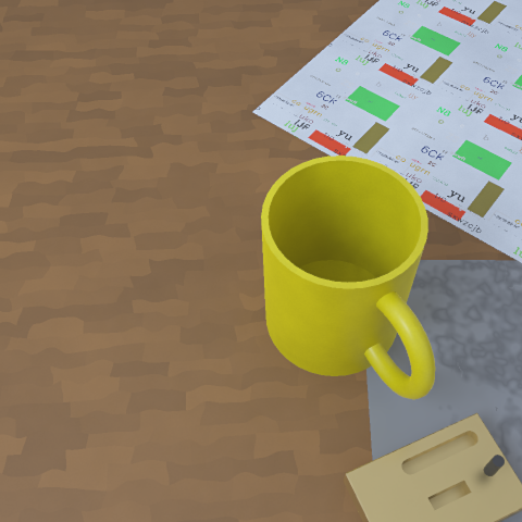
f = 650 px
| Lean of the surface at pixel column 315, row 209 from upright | 0° |
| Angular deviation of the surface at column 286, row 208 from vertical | 0° |
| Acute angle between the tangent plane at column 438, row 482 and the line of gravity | 90° |
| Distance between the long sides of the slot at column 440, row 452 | 7 millimeters |
